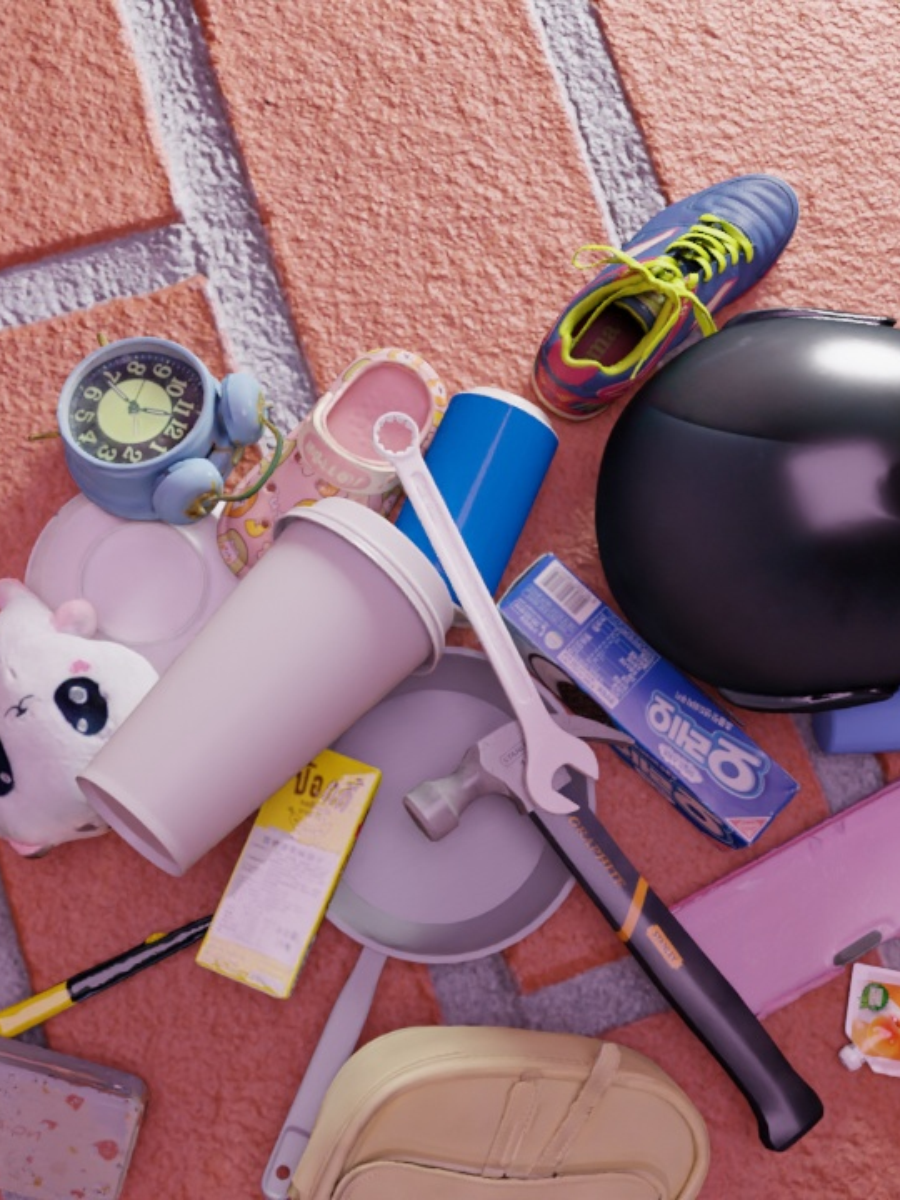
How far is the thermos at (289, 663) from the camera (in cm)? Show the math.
Edges: (96, 811), (413, 544)
Real span parallel to the image plane ~ 24.4 cm
Span in the image = sqrt((413 - 96)**2 + (811 - 544)**2) = 414 px
Focal length ~ 1530 px
Distance from the camera = focal length * real span / span in the image = 1530 * 24.4 / 414 = 90.2 cm
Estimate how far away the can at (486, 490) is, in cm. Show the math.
Edges: (512, 394), (433, 566)
Real span parallel to the image plane ~ 12.5 cm
Span in the image = sqrt((512 - 433)**2 + (566 - 394)**2) = 189 px
Distance from the camera = focal length * real span / span in the image = 1530 * 12.5 / 189 = 101.2 cm
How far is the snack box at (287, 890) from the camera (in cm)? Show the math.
Edges: (339, 754), (240, 983)
Real span parallel to the image plane ~ 15.3 cm
Span in the image = sqrt((339 - 240)**2 + (983 - 754)**2) = 249 px
Distance from the camera = focal length * real span / span in the image = 1530 * 15.3 / 249 = 94.0 cm
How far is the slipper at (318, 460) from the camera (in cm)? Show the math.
Edges: (424, 359), (235, 573)
Real span parallel to the image plane ~ 18.7 cm
Span in the image = sqrt((424 - 235)**2 + (573 - 359)**2) = 286 px
Distance from the camera = focal length * real span / span in the image = 1530 * 18.7 / 286 = 100.0 cm
